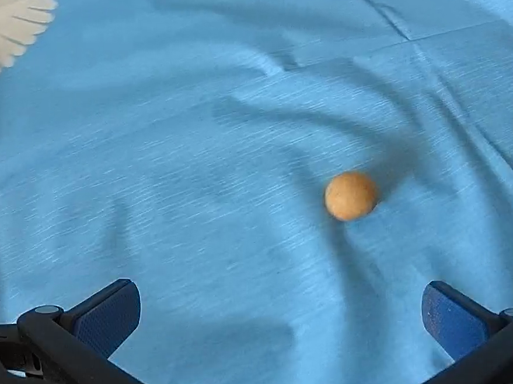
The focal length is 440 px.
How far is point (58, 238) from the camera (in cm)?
22.6
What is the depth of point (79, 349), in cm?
7.6
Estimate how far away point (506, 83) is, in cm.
28.4
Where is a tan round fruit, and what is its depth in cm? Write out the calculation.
Pixel: (351, 196)
Endpoints: (324, 206), (376, 185)
Size in pixels = sqrt((376 - 324)**2 + (206 - 185)**2) = 56 px
Actual size ~ 2.9 cm
Depth = focal length * actual size / size in pixels = 440 * 2.9 / 56 = 22.8 cm
